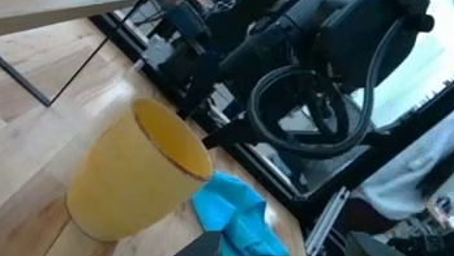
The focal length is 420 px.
- fingertip plane to the yellow mug (centimetres): 18
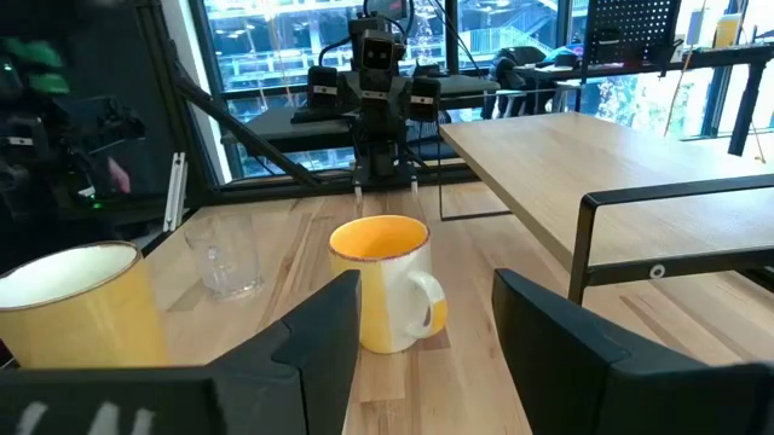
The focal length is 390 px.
- fingertip plane to the cup at (213, 254) (centimetres): 29
